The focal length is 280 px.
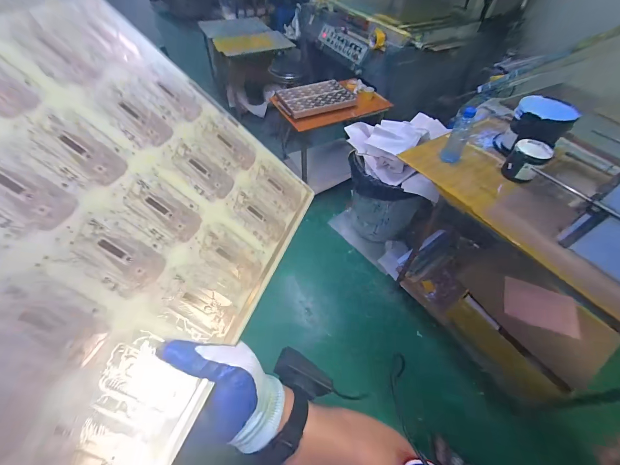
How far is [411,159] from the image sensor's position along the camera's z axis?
3.944ft

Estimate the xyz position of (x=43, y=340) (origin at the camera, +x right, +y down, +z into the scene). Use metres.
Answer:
(-0.183, 0.074, 0.190)

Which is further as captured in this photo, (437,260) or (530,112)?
(437,260)

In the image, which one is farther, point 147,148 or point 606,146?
point 606,146

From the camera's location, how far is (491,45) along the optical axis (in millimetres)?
1831

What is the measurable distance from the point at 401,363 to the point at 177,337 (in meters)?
1.369

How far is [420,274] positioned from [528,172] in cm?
73.3

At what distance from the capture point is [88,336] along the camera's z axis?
206 millimetres

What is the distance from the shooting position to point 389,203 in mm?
1558

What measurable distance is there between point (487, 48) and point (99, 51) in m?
2.344

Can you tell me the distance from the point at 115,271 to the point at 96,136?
128mm

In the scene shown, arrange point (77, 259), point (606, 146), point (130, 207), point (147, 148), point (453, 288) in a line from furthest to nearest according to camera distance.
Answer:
point (453, 288), point (606, 146), point (147, 148), point (130, 207), point (77, 259)

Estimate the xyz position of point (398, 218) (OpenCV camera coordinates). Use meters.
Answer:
(0.557, -0.088, 1.740)

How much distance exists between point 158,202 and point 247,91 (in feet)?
8.516

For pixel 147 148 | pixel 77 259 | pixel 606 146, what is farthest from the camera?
pixel 606 146

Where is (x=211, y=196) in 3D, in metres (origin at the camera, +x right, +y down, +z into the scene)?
(-0.108, -0.040, 0.306)

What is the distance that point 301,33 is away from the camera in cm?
240.3

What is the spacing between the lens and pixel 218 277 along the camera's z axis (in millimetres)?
280

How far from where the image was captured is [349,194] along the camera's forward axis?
6.094 feet

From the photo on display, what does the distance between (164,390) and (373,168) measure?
54.33 inches

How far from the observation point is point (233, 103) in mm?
2574

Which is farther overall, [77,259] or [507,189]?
[507,189]

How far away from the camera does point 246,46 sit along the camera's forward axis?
2.243 meters
